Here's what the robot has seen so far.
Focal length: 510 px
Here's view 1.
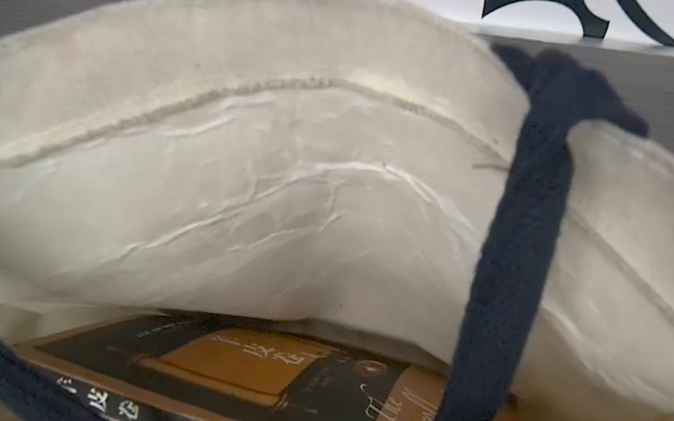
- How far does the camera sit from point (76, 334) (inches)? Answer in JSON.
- {"answer_in": 8.4}
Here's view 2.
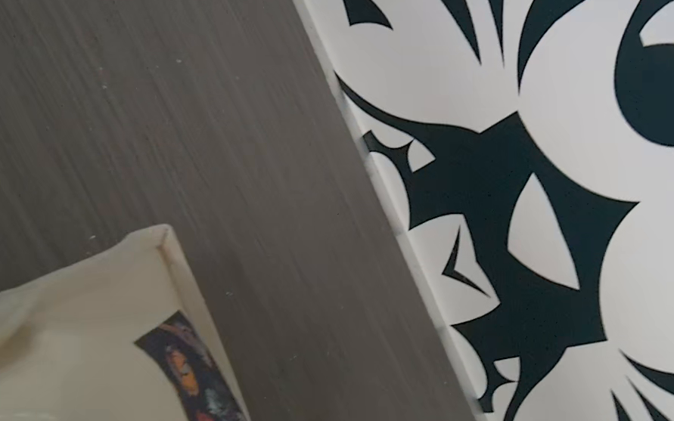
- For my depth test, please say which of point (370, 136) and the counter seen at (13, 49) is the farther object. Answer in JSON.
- {"answer": "point (370, 136)"}
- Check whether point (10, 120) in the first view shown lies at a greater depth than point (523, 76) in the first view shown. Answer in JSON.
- {"answer": true}
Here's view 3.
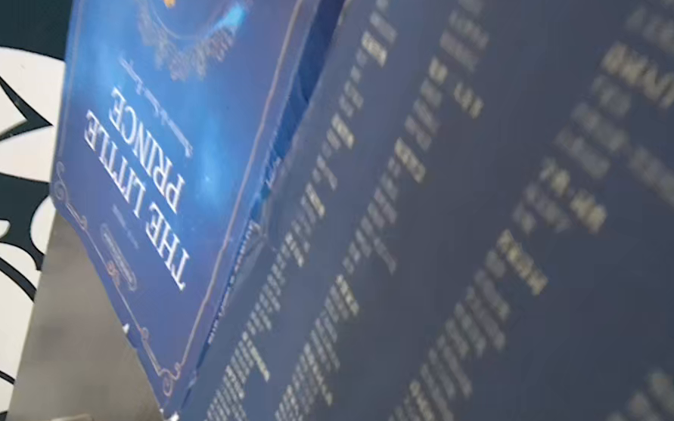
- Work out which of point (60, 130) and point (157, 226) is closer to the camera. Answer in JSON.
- {"answer": "point (157, 226)"}
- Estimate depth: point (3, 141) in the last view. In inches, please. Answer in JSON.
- {"answer_in": 20.8}
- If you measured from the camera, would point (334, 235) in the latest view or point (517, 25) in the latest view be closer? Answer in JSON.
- {"answer": "point (517, 25) in the latest view"}
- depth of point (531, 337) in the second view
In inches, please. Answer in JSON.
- {"answer_in": 20.9}
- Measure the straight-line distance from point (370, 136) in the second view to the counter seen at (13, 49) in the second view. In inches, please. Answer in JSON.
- {"answer_in": 13.3}
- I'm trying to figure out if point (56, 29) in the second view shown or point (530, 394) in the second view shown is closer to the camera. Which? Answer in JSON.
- {"answer": "point (56, 29) in the second view shown"}
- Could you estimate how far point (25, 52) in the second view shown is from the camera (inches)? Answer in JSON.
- {"answer_in": 17.6}
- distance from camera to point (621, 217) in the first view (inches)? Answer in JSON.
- {"answer_in": 3.7}
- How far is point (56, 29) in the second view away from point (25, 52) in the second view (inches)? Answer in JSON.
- {"answer_in": 1.2}
